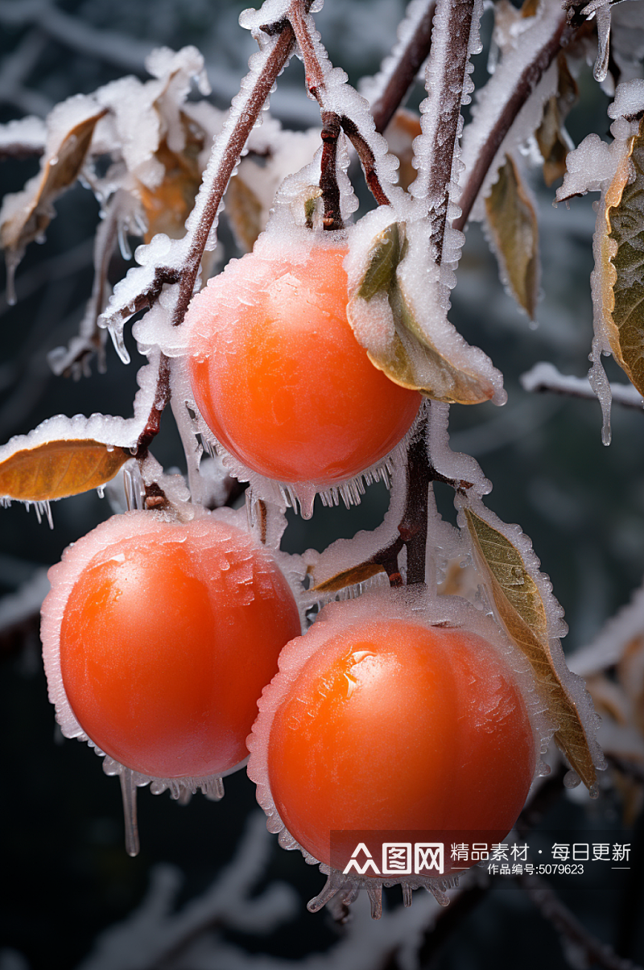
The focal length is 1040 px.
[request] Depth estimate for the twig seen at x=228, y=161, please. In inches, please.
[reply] About 9.9 in from the camera.
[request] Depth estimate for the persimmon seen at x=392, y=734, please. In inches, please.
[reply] About 9.6 in from the camera.
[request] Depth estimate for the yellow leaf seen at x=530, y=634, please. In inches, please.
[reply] About 9.7 in from the camera.
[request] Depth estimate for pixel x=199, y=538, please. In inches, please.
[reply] About 10.8 in from the camera.
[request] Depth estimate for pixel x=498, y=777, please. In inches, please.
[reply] About 9.8 in from the camera.
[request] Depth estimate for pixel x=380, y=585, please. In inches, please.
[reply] About 10.7 in from the camera.
